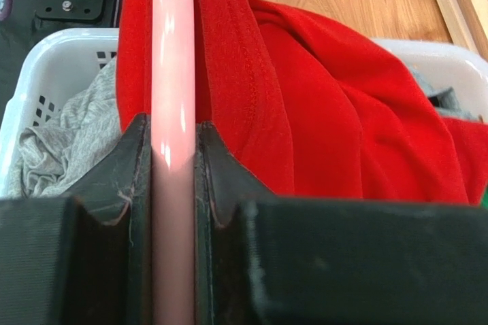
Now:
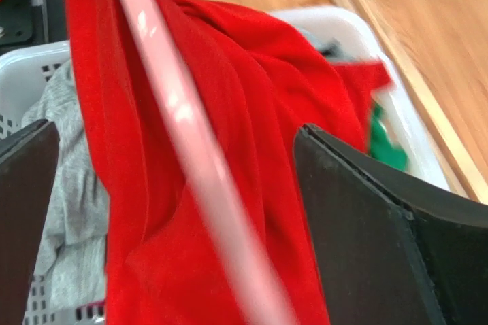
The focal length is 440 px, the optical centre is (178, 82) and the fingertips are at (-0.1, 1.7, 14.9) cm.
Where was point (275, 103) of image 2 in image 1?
[362, 153]
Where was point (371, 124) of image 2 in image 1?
[482, 205]
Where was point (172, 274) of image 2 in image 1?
out of view
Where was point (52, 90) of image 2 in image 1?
[103, 80]
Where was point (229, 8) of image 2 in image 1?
[324, 25]
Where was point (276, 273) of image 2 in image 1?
out of view
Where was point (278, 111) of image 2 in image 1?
[363, 163]
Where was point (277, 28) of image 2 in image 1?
[379, 60]
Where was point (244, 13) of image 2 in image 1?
[340, 33]
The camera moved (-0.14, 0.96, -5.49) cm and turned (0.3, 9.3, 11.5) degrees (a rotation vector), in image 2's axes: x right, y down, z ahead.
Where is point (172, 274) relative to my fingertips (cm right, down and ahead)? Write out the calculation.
Match in image 1: out of view, so can't triangulate
Depth by eye ≈ 25.3 cm
Right of the camera = (x - centre x) * depth / focal length = (172 - 178) * 25.3 / 440 = -0.3 cm
Down from the camera = (y - centre y) * depth / focal length = (274 - 82) * 25.3 / 440 = 11.0 cm
Offset = (right, down, depth) - fingertips = (-0.3, 11.0, 25.3) - (-0.1, 1.7, 14.9) = (-0.2, 9.3, 10.4) cm
Is that point where the fingertips would close? no
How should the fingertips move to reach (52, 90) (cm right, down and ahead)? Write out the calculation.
Match in image 1: (103, 80)
Lens distortion: small
With the camera's turn undone = (103, 80) rotated by (-0.3, -9.3, -11.5) degrees = (29, 105)
Parallax in x = 29 - 52 = -23 px
Pixels from centre = 29 - 178 = -149 px
Depth = (focal length * move right - pixels from centre * move ahead) / parallax = (440 * (-0.14) - (-149) * (-5.49)) / (-23) = (-61.6 - 818.01) / (-23) = -879.61 / (-23) = 38.2 cm
Right of the camera = (x - centre x) * depth / focal length = (52 - 178) * 38.2 / 440 = -10.9 cm
Down from the camera = (y - centre y) * depth / focal length = (90 - 82) * 38.2 / 440 = 0.7 cm
Offset = (right, down, depth) - fingertips = (-10.9, 0.7, 38.2) - (-0.1, 1.7, 14.9) = (-10.8, -1.0, 23.3) cm
Is that point where the fingertips would close? no
